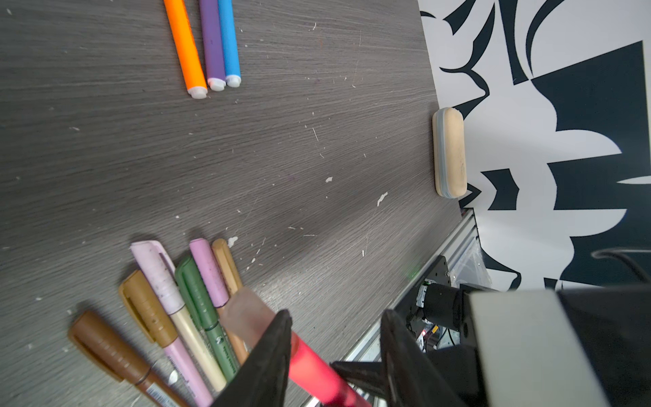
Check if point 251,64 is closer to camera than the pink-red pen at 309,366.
No.
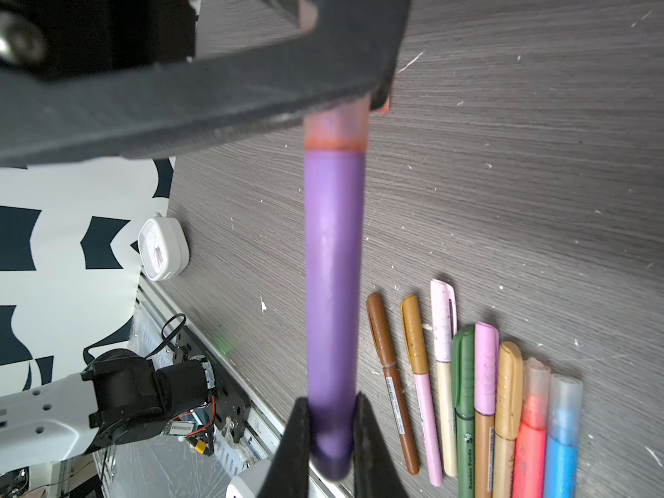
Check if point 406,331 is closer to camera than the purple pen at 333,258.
No.
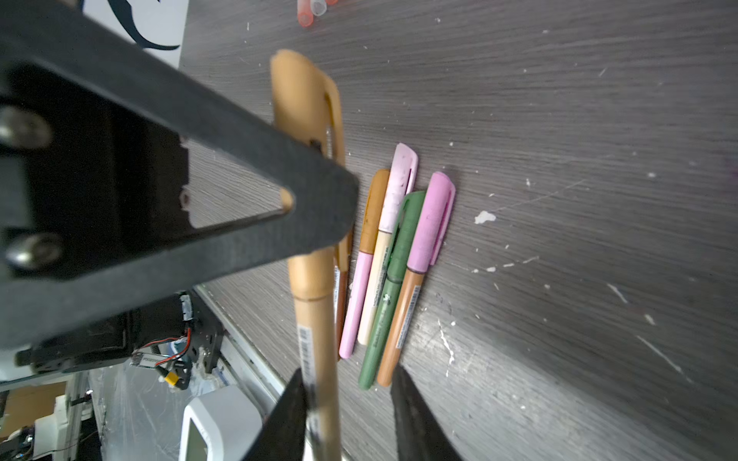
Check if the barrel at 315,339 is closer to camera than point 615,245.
Yes.
